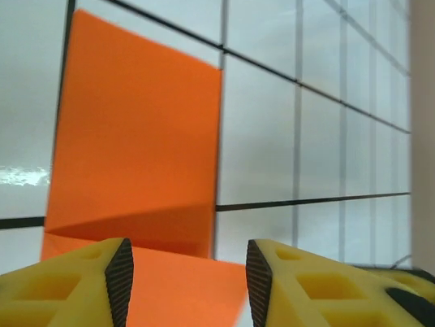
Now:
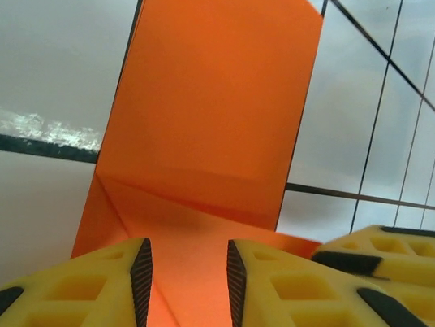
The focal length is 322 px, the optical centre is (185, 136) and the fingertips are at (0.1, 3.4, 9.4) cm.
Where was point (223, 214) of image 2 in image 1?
[161, 244]
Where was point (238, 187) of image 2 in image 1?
[169, 220]
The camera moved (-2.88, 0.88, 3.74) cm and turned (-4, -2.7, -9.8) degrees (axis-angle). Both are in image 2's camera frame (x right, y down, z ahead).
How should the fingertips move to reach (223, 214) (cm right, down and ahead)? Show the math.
Match in image 1: (161, 244)
Lens distortion: small
With the camera's turn undone = (161, 244) rotated by (4, 2.7, 9.8) degrees = (161, 215)
Parallax in x = 161 - 223 = -62 px
Pixels from centre = 161 - 185 = -24 px
Depth = (focal length * move right - pixels from centre * move ahead) / parallax = (322 * (-2.88) - (-24) * 3.74) / (-62) = (-927.36 - (-89.76)) / (-62) = -837.6 / (-62) = 13.5 cm
Right of the camera = (x - centre x) * depth / focal length = (223 - 185) * 13.5 / 322 = 1.6 cm
Down from the camera = (y - centre y) * depth / focal length = (214 - 136) * 13.5 / 322 = 3.3 cm
From the fingertips = (right, down, depth) - fingertips = (1.6, 3.3, 13.5) - (0.1, 3.4, 9.4) = (1.5, -0.1, 4.1) cm
Between the fingers? no
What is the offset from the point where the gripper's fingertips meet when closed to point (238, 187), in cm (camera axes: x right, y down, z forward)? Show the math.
Match in image 1: (169, 220)
Lens distortion: small
With the camera's turn undone = (169, 220) rotated by (4, 2.7, 9.8) degrees = (172, 194)
Parallax in x = 172 - 238 = -66 px
Pixels from centre = 172 - 185 = -13 px
Depth = (focal length * move right - pixels from centre * move ahead) / parallax = (322 * (-2.88) - (-13) * 3.74) / (-66) = (-927.36 - (-48.62)) / (-66) = -878.74 / (-66) = 13.3 cm
Right of the camera = (x - centre x) * depth / focal length = (238 - 185) * 13.3 / 322 = 2.2 cm
Down from the camera = (y - centre y) * depth / focal length = (187 - 136) * 13.3 / 322 = 2.1 cm
From the fingertips = (right, down, depth) - fingertips = (2.2, 2.1, 13.3) - (0.1, 3.4, 9.4) = (2.1, -1.3, 3.9) cm
Between the fingers? no
